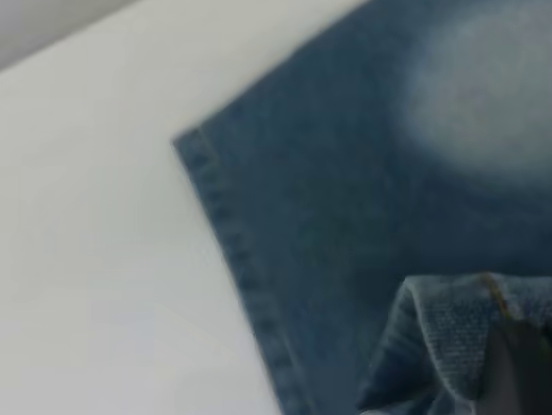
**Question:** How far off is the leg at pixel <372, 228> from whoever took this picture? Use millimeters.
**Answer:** roughly 328 millimeters

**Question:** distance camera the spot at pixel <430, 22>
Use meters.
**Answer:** roughly 0.343 meters

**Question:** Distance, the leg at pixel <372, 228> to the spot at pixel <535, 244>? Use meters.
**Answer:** roughly 0.080 meters

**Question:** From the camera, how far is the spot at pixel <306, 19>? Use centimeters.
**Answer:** roughly 36.7 centimeters

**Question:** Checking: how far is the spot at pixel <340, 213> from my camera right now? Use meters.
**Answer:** roughly 0.334 meters

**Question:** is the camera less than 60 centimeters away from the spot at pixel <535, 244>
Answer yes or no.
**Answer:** yes

